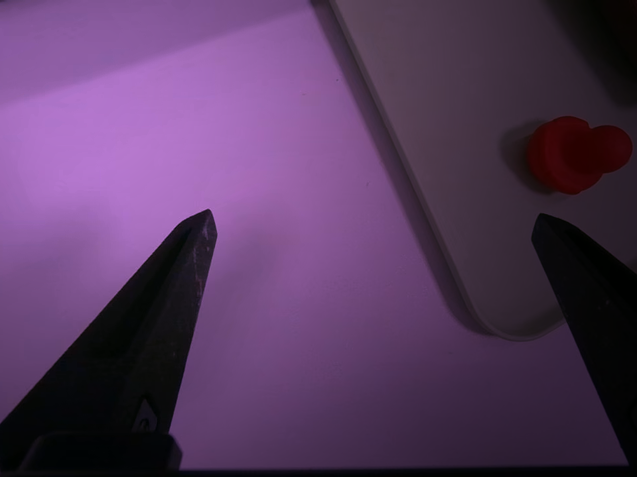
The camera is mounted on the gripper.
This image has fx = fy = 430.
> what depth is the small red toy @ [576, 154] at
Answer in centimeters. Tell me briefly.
23.2 cm from the camera.
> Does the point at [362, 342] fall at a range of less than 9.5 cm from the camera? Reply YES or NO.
NO
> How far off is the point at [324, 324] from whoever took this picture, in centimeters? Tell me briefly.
I'd say 22.8 cm.
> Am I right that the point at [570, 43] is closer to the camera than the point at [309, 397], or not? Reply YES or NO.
NO
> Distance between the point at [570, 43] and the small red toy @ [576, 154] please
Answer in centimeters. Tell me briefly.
~9.2 cm
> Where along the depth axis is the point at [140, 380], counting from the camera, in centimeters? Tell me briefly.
It's about 7.6 cm away.
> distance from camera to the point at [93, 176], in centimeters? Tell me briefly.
21.9 cm, roughly.
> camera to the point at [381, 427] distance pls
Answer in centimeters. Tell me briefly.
Approximately 22.7 cm.
